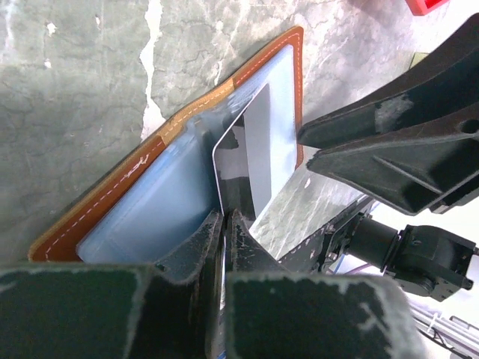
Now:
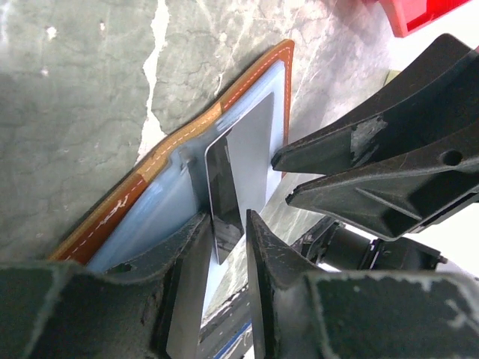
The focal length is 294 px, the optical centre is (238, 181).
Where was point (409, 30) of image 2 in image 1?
[428, 7]
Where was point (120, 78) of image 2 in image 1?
[118, 68]
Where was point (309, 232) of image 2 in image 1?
[331, 222]
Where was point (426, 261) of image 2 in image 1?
[460, 253]
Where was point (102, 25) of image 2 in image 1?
[97, 19]
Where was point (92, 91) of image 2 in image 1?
[92, 80]
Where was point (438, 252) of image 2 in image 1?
[474, 243]
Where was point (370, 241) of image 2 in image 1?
[397, 231]
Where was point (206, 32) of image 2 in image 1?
[202, 21]
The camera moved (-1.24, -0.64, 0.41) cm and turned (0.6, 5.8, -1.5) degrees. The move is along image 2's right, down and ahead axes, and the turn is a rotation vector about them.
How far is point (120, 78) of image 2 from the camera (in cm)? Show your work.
Same point in image 1: (118, 68)
Lens distortion: small
Without the rotation = (118, 68) rotated by (-0.6, -5.8, 1.5) degrees = (85, 63)
Parallax in x = 85 − 120 = -35 px
Pixels from centre = 85 − 238 = -153 px
Depth = (focal length × move right − pixels from centre × move ahead) ÷ parallax = (294 × (-1.24) − (-153) × 0.41) ÷ (-35) = (-364.56 − (-62.73)) ÷ (-35) = -301.83 ÷ (-35) = 8.6 cm
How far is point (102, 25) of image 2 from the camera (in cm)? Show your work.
Same point in image 1: (97, 19)
Lens distortion: small
Without the rotation = (97, 19) rotated by (-0.6, -5.8, 1.5) degrees = (64, 10)
Parallax in x = 64 − 102 = -38 px
Pixels from centre = 64 − 238 = -174 px
Depth = (focal length × move right − pixels from centre × move ahead) ÷ parallax = (294 × (-1.24) − (-174) × 0.41) ÷ (-38) = (-364.56 − (-71.34)) ÷ (-38) = -293.22 ÷ (-38) = 7.7 cm
